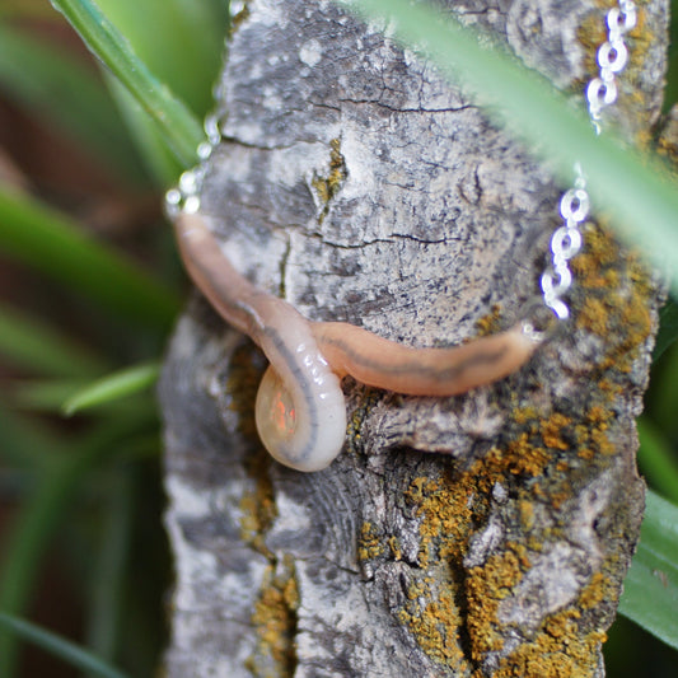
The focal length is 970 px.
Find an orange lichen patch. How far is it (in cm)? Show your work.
Position in the image: (533, 494)
Endpoints: (468, 658), (625, 253)
Apparent size = sqrt((625 - 468)**2 + (658 - 253)**2) = 434 px
Actual size ~ 4.8 cm
Distance = focal length * actual size / apparent size = 970 * 4.8 / 434 = 10.7 cm
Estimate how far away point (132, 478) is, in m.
0.167
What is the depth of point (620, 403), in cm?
10.6
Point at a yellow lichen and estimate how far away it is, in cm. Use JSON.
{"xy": [369, 542], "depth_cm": 11.5}
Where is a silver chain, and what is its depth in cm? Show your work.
Position in the image: (193, 174)
Endpoints: (174, 218), (218, 117)
Apparent size = sqrt((218 - 174)**2 + (218 - 117)**2) = 110 px
Actual size ~ 1.5 cm
Distance = focal length * actual size / apparent size = 970 * 1.5 / 110 = 13.2 cm
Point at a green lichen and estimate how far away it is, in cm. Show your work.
Position in the image: (331, 178)
Endpoints: (319, 221), (340, 141)
Apparent size = sqrt((340 - 319)**2 + (221 - 141)**2) = 83 px
Actual size ~ 1.0 cm
Distance = focal length * actual size / apparent size = 970 * 1.0 / 83 = 11.7 cm
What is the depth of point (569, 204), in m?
0.109
